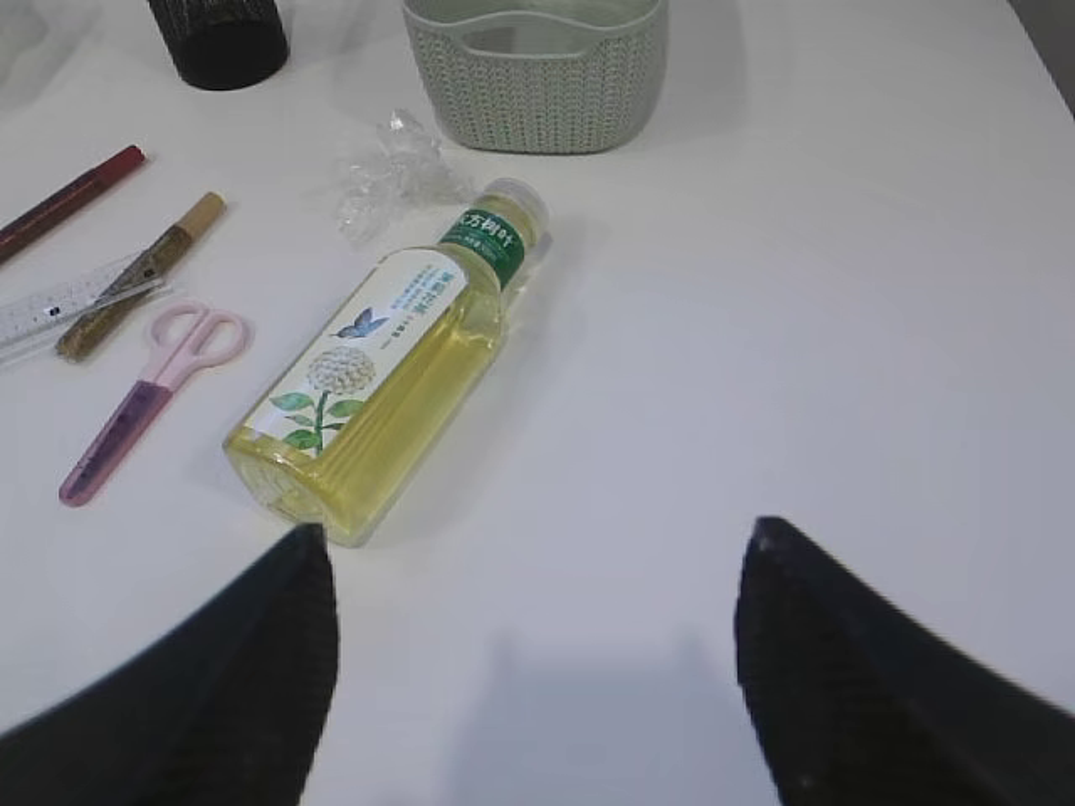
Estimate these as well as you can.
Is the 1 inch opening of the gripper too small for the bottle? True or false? True.
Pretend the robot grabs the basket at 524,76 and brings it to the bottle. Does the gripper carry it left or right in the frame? left
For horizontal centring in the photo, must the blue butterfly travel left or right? right
